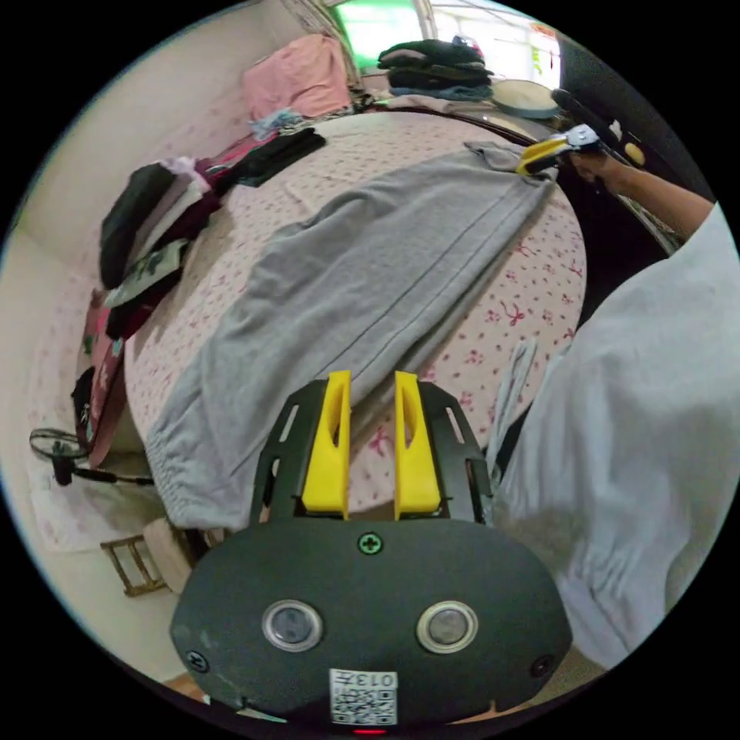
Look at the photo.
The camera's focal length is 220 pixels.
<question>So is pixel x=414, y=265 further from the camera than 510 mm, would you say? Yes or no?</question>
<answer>No</answer>
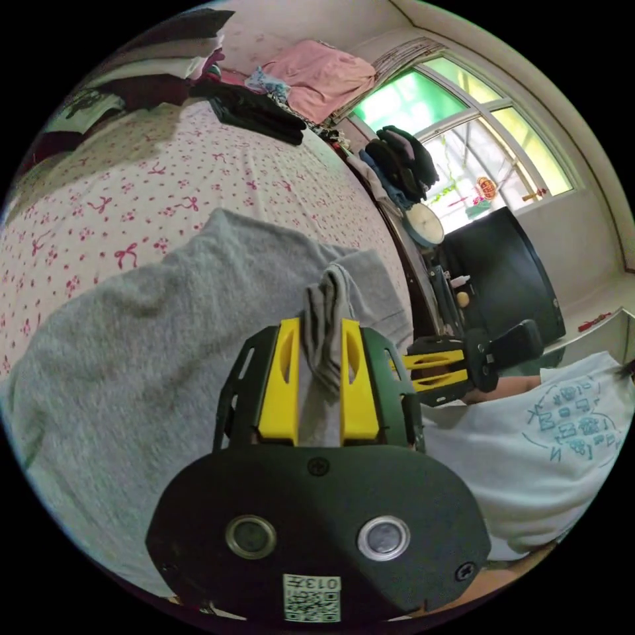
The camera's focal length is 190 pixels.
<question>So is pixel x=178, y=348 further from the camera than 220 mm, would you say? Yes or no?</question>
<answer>No</answer>
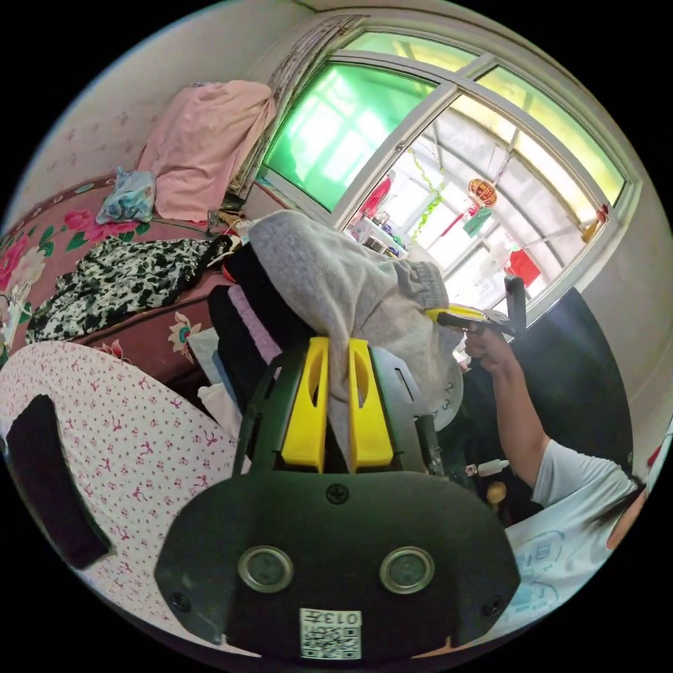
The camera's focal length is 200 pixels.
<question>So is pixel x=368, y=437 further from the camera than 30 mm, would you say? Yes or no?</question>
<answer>Yes</answer>
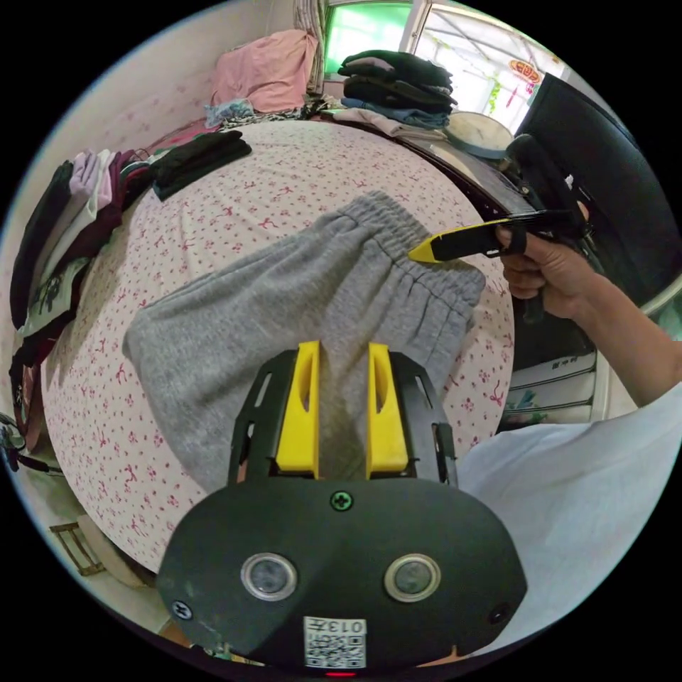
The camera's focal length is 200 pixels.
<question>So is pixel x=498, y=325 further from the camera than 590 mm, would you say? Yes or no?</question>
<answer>No</answer>
